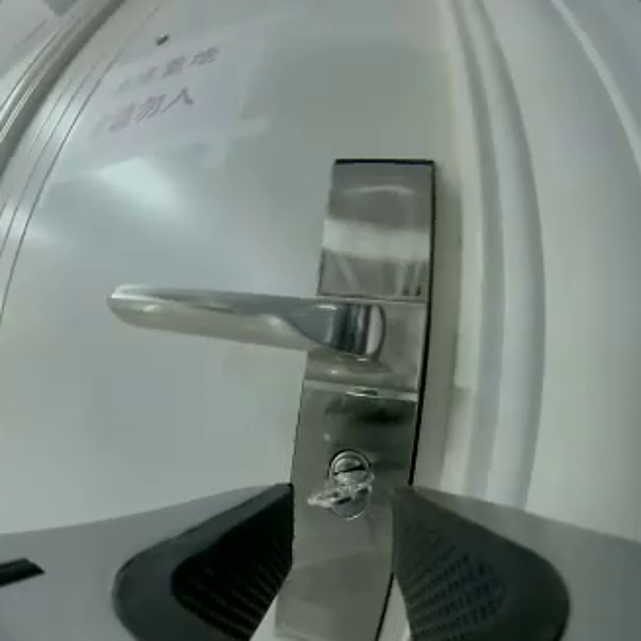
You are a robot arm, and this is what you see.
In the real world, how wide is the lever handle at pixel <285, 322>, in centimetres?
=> 2.0 cm.
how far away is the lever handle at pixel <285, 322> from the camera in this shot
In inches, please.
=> 4.3 in.
